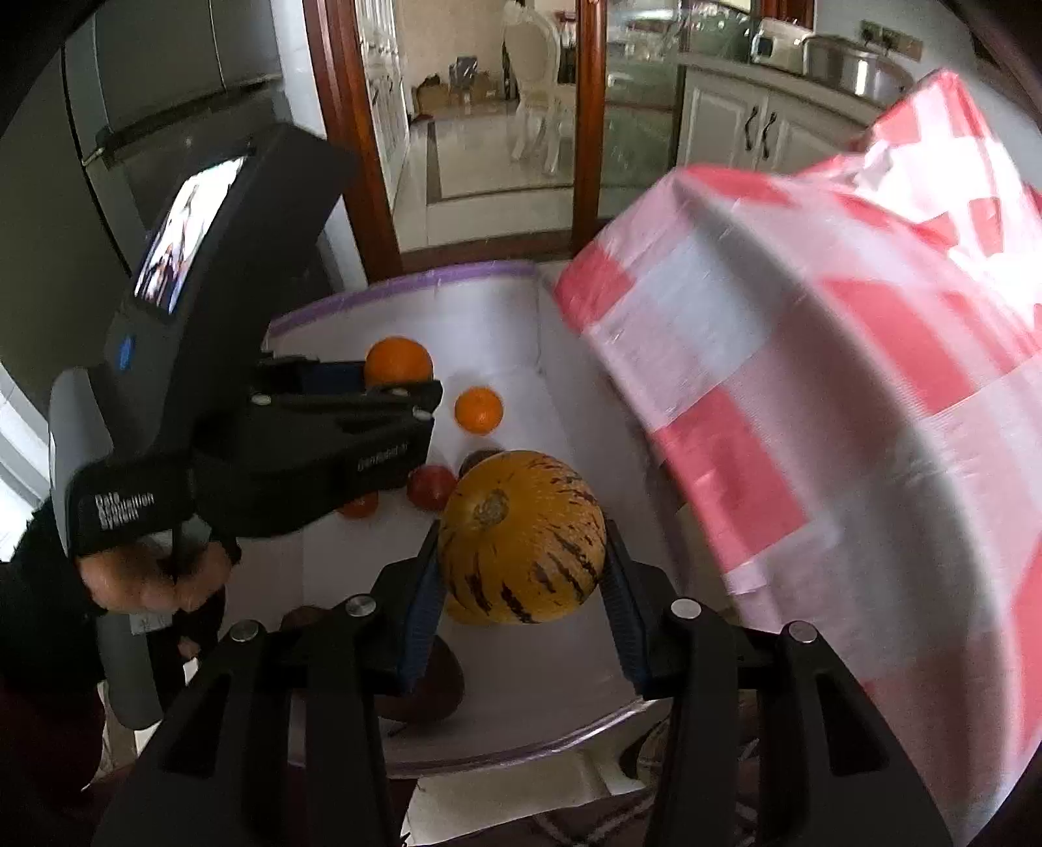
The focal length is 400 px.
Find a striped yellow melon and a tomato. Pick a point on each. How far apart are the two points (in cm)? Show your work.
Striped yellow melon: pixel (522, 524), depth ≈ 9.4 cm
Tomato: pixel (428, 489), depth ≈ 29.5 cm
Gap across the image ≈ 7.3 cm
Depth gap = 29.5 - 9.4 = 20.1 cm
Distance = √(gap across the image² + depth gap²) = √(7.3² + 20.1²) = 21.4 cm
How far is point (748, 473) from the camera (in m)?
0.117
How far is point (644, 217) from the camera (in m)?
0.157
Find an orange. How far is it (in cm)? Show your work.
Location: (479, 407)
Edge pixels: (454, 410), (503, 410)
Size in pixels = 503 - 454 = 49 px
Real size ≈ 4.1 cm
Distance from the camera = focal length × real size / size in pixels = 400 × 4.1 / 49 = 33.5 cm
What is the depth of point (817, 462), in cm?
9.8
